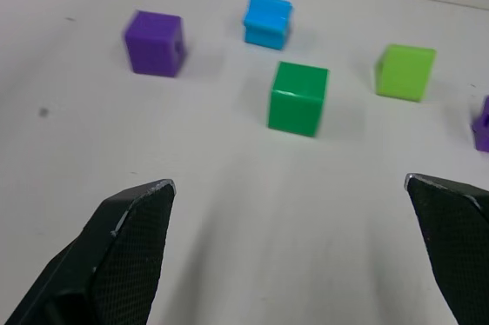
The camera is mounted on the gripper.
To push the lime green block at pixel <403, 69> away from the purple block at pixel <154, 38>, should I put my hand on the right or left side of the lime green block at pixel <403, 69>, as seen from the camera?
Left.
If this photo were cropped to just its right half, would most of the lime green block at pixel <403, 69> survive the crop?
Yes.
